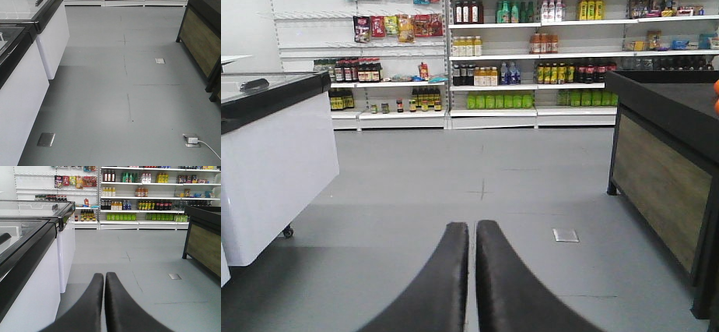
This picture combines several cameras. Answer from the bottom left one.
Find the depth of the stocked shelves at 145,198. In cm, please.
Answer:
That's 390.2 cm.
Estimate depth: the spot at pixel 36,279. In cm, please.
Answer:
It's about 61.6 cm away.
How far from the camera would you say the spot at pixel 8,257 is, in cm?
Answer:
I'd say 47.0 cm.
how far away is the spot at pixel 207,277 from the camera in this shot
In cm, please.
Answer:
Its depth is about 210.9 cm.
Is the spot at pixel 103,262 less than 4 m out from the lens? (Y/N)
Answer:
Y
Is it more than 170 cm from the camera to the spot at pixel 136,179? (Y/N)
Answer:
Y
